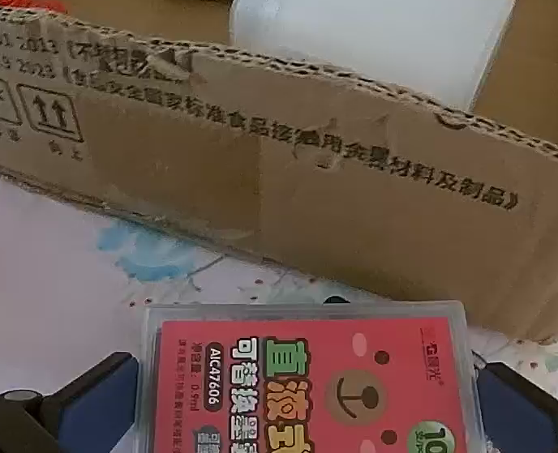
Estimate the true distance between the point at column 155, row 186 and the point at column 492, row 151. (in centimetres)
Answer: 9.7 cm
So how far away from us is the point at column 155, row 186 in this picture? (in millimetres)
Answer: 173 mm
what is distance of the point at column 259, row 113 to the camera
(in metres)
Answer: 0.135 m
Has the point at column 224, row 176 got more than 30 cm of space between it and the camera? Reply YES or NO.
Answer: NO
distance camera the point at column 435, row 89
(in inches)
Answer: 6.7 in
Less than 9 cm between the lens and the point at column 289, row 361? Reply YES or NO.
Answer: NO
